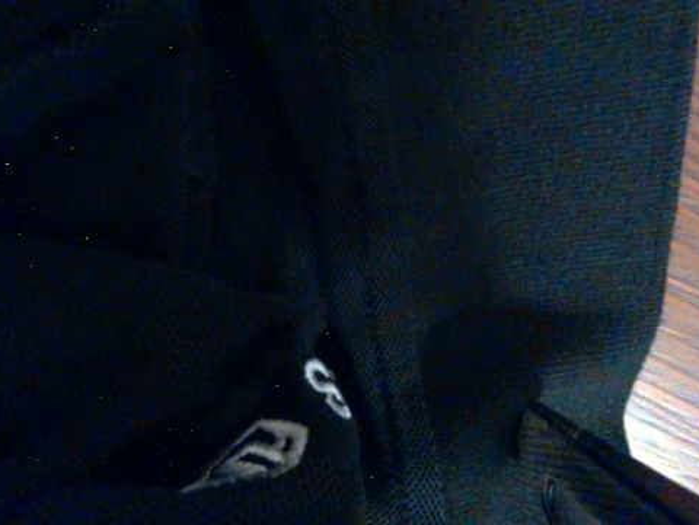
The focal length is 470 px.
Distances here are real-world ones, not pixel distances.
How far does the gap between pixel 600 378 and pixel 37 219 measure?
0.111 metres

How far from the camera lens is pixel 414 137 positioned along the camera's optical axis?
84 mm

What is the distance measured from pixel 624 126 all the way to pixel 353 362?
67mm

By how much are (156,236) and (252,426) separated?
35 mm

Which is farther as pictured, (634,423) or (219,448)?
(634,423)

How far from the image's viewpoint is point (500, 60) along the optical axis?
8.5 centimetres

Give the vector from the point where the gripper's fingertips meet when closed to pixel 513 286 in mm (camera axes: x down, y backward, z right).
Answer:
(-29, -1, 39)

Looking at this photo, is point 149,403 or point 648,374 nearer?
point 149,403

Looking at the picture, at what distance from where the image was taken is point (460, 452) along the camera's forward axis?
93 millimetres

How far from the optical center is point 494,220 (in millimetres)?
93

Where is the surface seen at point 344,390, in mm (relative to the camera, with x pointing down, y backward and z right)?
(24, -89, -1)

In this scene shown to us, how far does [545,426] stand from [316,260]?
0.168ft

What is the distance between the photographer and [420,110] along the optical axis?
8.4cm

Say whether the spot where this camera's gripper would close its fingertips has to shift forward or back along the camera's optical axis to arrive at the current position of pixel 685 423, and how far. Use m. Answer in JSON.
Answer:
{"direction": "forward", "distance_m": 0.023}

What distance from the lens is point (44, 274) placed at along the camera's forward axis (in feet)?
0.222

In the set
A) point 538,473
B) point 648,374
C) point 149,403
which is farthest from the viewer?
point 648,374

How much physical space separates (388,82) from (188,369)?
0.189 feet

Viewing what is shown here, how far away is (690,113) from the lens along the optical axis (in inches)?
3.67

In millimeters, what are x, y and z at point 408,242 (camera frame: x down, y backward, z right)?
(-4, -87, 10)

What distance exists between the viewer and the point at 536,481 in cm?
9.1

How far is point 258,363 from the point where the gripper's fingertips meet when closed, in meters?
0.023

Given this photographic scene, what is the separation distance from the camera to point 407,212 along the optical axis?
3.37 inches

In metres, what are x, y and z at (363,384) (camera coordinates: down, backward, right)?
(0.023, -0.089, 0.002)

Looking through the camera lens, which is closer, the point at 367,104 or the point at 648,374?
the point at 367,104

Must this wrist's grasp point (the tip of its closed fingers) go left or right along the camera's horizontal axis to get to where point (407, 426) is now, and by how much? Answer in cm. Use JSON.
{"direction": "right", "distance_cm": 1.8}

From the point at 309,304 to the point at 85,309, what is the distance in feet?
0.122

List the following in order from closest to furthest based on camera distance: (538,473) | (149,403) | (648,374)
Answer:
(149,403) → (538,473) → (648,374)
